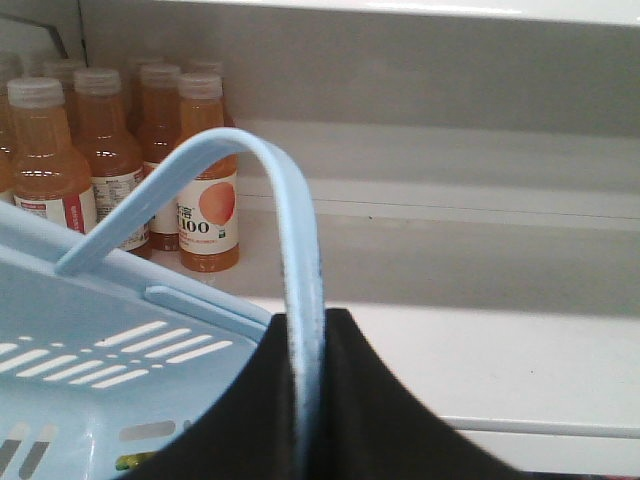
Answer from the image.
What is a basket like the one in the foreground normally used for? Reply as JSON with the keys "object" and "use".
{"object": "basket", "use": "holding and carrying items"}
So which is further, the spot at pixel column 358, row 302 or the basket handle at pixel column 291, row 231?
The spot at pixel column 358, row 302, it's more distant.
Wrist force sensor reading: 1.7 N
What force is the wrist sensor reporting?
The wrist sensor is reporting a force of 1.7 N.
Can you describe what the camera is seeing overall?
A light blue plastic basket with slots and a raised handle is close to the camera, with a dark gripper partly behind the handle. Beyond it, several bottles of orange-brown liquid stand at the left end of a white shelf. The rest of the shelf looks empty.
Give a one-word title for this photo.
Shelf
